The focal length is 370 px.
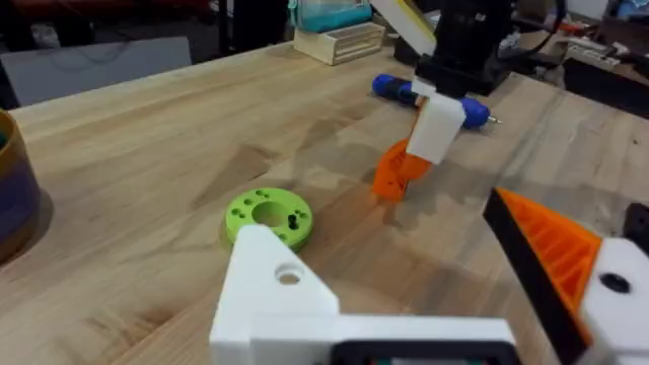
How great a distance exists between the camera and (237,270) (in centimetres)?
11.5

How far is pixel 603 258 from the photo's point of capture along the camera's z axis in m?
0.119

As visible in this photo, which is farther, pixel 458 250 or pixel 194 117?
pixel 194 117

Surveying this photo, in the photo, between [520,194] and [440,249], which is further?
[520,194]

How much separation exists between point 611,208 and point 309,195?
417 millimetres

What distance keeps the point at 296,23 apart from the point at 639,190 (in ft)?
2.131

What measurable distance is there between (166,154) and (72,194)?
0.112m

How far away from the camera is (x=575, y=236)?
0.128 m

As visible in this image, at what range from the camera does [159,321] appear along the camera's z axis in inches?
11.59

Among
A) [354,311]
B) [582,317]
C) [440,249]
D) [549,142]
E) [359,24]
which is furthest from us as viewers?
[359,24]

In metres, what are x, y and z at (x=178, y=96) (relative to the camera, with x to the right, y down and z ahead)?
(-0.224, -0.140, 0.580)

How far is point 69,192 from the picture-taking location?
0.391 m

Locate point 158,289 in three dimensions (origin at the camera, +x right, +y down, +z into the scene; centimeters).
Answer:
(-14.0, 8.9, 31.7)

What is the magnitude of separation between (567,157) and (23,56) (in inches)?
62.42

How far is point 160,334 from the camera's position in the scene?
0.287 m

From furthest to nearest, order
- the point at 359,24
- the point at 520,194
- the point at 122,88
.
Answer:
the point at 359,24, the point at 122,88, the point at 520,194

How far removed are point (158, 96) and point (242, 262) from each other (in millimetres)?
532

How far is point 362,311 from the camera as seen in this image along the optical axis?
32.7 cm

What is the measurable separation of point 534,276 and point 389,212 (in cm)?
30.2

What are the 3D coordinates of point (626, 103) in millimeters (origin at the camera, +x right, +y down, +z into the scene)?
(1154, -312, 1398)

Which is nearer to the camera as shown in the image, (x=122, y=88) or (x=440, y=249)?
(x=440, y=249)

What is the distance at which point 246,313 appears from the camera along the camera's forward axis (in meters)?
0.099

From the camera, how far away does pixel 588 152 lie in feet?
2.042
